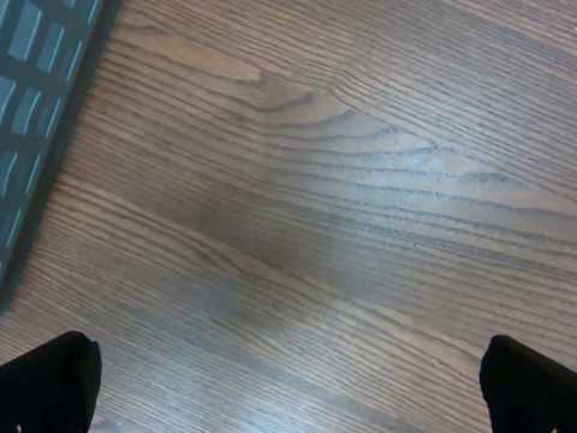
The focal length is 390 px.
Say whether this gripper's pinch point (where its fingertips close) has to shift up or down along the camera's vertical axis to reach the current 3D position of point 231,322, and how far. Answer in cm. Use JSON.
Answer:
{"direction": "down", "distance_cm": 4.4}

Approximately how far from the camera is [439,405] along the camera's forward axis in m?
0.285

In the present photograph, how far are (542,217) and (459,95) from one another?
10.3cm

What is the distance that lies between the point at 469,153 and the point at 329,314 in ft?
0.492

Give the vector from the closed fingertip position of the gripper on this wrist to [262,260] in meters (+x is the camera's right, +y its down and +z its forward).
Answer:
(-0.016, -0.002, 0.186)

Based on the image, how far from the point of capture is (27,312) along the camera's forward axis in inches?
11.41

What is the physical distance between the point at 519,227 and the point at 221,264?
0.213 m

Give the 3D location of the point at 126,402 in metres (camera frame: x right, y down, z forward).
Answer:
(-0.123, 0.142, 0.293)

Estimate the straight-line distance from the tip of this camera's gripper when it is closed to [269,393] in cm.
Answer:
21.7

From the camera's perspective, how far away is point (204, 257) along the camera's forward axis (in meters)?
0.282

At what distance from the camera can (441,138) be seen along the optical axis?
0.273m

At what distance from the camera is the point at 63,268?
28.6cm

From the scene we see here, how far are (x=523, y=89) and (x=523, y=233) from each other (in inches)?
3.92

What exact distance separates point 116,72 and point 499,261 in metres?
0.304

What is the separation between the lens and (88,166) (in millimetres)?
280

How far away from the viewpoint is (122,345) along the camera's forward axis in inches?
11.39

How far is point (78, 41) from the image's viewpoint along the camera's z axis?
0.743 ft

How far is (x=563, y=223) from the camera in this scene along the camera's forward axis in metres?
0.275

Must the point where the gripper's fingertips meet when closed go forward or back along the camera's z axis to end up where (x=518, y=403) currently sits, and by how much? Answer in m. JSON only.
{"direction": "back", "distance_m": 0.017}

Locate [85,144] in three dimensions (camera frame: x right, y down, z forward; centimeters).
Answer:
(-14.7, -5.2, 27.9)

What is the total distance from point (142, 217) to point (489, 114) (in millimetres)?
255

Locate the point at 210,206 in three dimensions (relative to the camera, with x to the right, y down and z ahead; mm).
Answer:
(-56, -7, 280)
